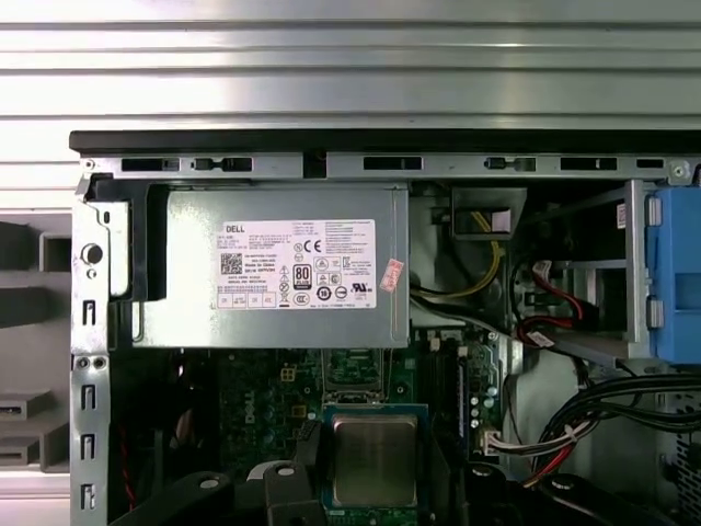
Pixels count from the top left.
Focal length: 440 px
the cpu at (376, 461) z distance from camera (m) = 0.150
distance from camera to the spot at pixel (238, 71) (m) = 0.369
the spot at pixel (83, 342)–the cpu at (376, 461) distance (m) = 0.141
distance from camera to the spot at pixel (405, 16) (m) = 0.370
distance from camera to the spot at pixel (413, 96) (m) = 0.370
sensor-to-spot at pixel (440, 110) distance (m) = 0.370
